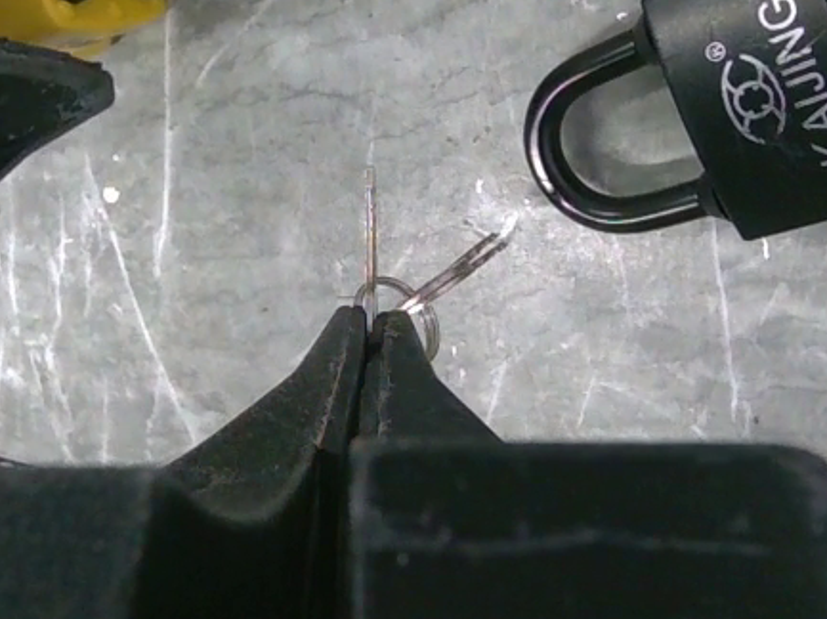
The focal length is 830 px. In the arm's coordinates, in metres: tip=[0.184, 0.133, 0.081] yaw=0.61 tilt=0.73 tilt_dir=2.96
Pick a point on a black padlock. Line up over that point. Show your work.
Black padlock: pixel (818, 60)
Going straight down, the gripper lands at: (541, 203)
Gap right in the image ~ 0.060 m
Gap up in the image ~ 0.046 m
Image right, in the arm's axes = (cos(yaw), sin(yaw)) = (cos(0.61), sin(0.61)) = (0.820, 0.573)
Image up, in the arm's axes = (-sin(yaw), cos(yaw)) = (-0.573, 0.820)
Move = gap right * image right + gap up * image up = 0.060 * (0.820, 0.573) + 0.046 * (-0.573, 0.820) = (0.023, 0.072) m
Target = tip + move = (0.184, 0.133) + (0.023, 0.072) = (0.207, 0.205) m
Distance to move = sqrt(0.023**2 + 0.072**2) = 0.076 m
Lined up before moving (within 0.02 m)? 0.076 >= 0.02, so no
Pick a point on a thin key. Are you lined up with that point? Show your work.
Thin key: pixel (369, 224)
Going straight down, the gripper lands at: (541, 203)
Gap right in the image ~ -0.051 m
Gap up in the image ~ -0.016 m
Image right, in the arm's axes = (cos(yaw), sin(yaw)) = (cos(0.61), sin(0.61)) = (0.820, 0.573)
Image up, in the arm's axes = (-sin(yaw), cos(yaw)) = (-0.573, 0.820)
Move = gap right * image right + gap up * image up = -0.051 * (0.820, 0.573) + (-0.016) * (-0.573, 0.820) = (-0.033, -0.042) m
Target = tip + move = (0.184, 0.133) + (-0.033, -0.042) = (0.151, 0.091) m
Distance to move = sqrt((-0.033)**2 + (-0.042)**2) = 0.053 m
Lined up (within 0.02 m)? 0.053 >= 0.02, so no
